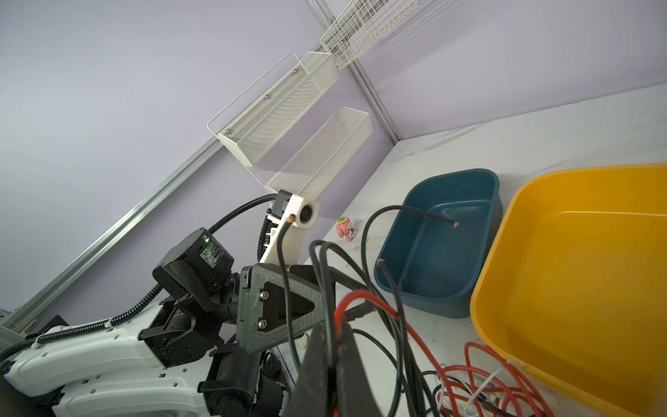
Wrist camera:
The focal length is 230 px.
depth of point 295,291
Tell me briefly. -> The picture puts point 295,291 at a depth of 0.184 meters.
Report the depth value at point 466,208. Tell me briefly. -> The picture puts point 466,208 at a depth of 0.443 meters.
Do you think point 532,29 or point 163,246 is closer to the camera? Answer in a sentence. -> Checking point 532,29 against point 163,246, the one with less depth is point 532,29.
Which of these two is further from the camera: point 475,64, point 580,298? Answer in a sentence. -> Of point 475,64 and point 580,298, the camera is farther from point 475,64.
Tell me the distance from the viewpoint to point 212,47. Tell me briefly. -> The camera sees point 212,47 at a depth of 0.591 meters.
